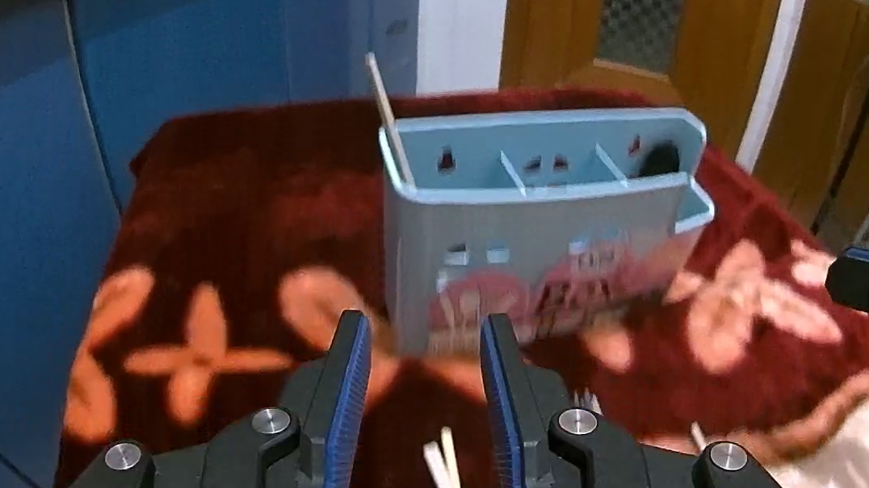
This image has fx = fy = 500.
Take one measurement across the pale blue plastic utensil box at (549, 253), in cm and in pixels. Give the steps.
Actual size ≈ 12.3 cm
Edges: (542, 112), (554, 332)
Size in the image = sqrt((554 - 542)^2 + (332 - 112)^2) = 220 px
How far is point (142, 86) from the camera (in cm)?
60.4
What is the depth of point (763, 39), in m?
1.236
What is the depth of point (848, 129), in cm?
51.6
